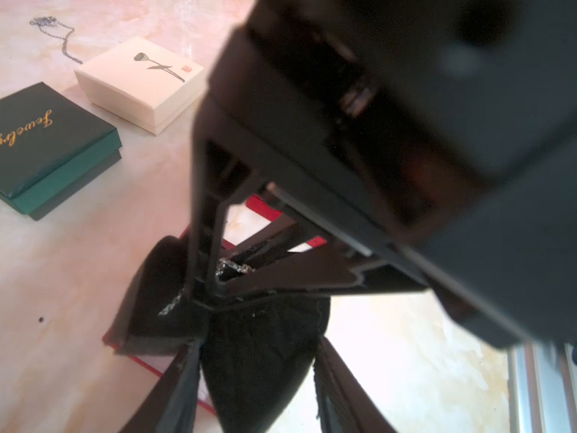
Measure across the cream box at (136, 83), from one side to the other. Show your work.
True size ≈ 9.0 cm
Edges: (120, 117), (156, 44)
Apparent size = √((156 - 120)² + (117 - 44)²) = 81 px
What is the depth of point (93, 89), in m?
0.244
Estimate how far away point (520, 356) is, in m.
0.203
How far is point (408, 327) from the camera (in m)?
0.197
